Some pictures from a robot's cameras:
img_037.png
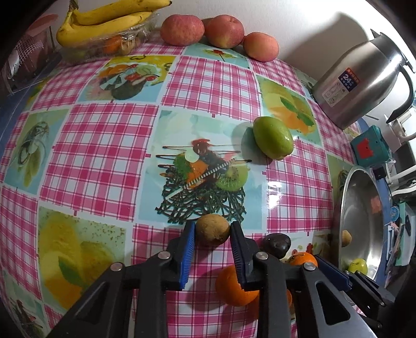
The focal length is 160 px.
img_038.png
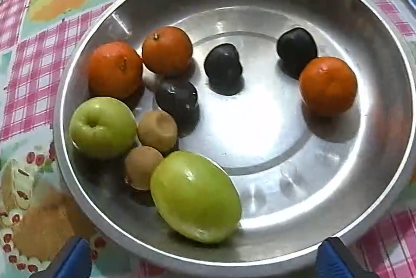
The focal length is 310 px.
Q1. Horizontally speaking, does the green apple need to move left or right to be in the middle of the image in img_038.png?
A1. Right

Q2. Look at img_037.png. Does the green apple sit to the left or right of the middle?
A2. Right

